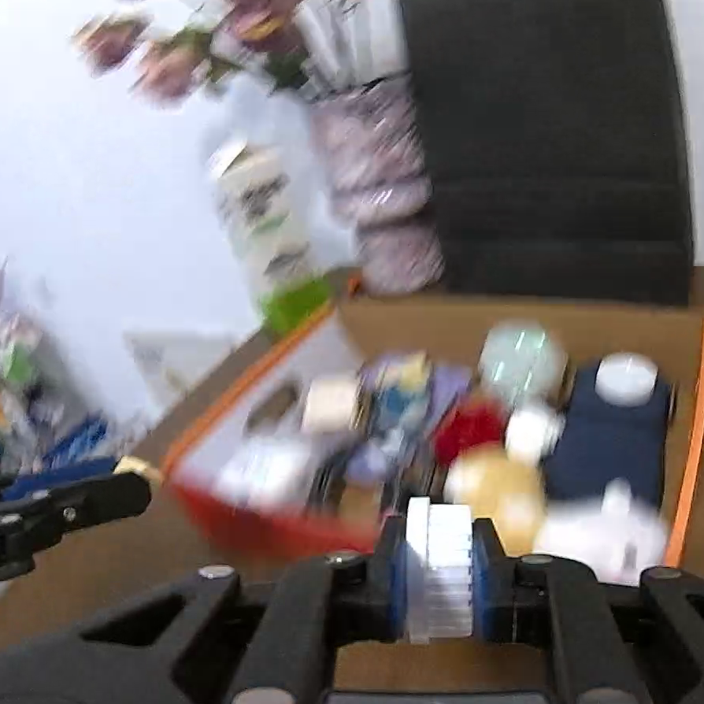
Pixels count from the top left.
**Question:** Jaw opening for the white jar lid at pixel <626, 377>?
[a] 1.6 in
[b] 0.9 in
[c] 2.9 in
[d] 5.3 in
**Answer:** a

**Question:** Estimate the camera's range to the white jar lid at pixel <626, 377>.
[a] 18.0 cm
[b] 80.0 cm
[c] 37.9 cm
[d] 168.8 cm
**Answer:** c

